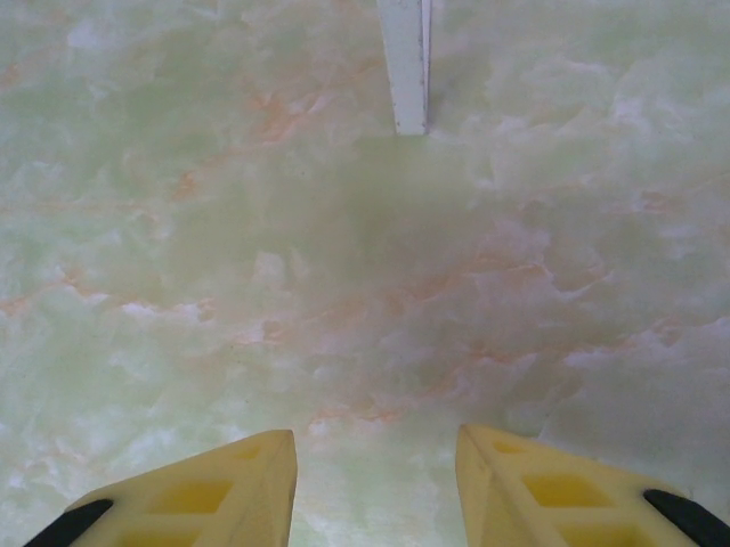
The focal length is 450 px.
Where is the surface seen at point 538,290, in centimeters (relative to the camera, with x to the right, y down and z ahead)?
(6.4, 0.6, 16.6)

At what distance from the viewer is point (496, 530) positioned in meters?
0.066

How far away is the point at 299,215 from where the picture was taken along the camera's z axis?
0.186 meters

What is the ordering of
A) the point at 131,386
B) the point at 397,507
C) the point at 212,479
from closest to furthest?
the point at 212,479 < the point at 397,507 < the point at 131,386

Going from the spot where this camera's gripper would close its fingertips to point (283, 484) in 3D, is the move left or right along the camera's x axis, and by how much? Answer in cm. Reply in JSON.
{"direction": "left", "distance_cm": 1.7}

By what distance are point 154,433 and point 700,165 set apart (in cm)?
23.6

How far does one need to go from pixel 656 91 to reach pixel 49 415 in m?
0.281

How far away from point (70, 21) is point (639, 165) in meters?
0.280

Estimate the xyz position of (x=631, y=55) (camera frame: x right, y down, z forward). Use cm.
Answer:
(10.9, -9.1, 18.2)

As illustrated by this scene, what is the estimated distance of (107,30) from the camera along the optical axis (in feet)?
0.732

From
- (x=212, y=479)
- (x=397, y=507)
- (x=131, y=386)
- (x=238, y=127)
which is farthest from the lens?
(x=238, y=127)

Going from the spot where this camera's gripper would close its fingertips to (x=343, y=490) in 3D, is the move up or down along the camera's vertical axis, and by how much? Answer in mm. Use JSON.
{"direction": "down", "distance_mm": 42}

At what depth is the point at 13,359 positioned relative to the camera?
18.9cm

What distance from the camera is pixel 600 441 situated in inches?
5.99

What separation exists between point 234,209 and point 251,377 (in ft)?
0.235

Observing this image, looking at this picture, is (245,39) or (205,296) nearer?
(205,296)

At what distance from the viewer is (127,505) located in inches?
2.44

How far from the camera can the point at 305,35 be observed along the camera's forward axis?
0.676 feet

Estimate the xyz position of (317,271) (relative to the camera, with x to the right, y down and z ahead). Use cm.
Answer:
(-2.0, -0.1, 18.0)

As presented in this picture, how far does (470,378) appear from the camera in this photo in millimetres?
163

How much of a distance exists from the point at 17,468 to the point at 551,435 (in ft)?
0.684

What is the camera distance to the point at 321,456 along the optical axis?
16.3cm

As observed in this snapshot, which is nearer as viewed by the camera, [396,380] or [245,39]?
[396,380]

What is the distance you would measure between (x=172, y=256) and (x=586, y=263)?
168mm

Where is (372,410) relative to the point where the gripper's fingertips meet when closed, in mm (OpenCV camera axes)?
(0, 14, 72)

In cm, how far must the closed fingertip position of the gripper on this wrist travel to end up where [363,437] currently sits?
7.4

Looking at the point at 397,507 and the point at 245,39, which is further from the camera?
the point at 245,39
